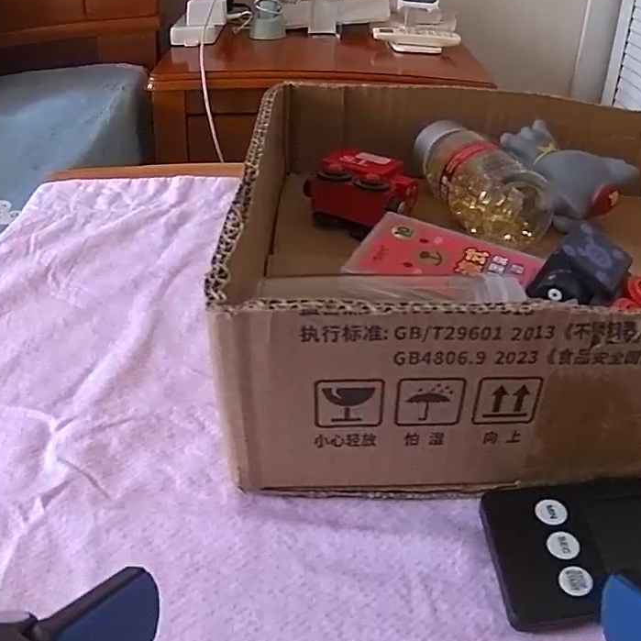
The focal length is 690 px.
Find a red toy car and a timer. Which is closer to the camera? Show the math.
Red toy car: pixel (362, 182), depth ≈ 32.3 cm
Timer: pixel (591, 554), depth ≈ 21.2 cm
Depths: 21.2 < 32.3
Closer: timer
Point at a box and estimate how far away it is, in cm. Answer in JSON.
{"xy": [481, 393], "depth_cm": 20.5}
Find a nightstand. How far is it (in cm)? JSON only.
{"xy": [316, 63], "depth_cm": 85.4}
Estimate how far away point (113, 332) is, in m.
0.294
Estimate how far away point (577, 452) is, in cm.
22.7
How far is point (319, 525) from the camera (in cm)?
22.4
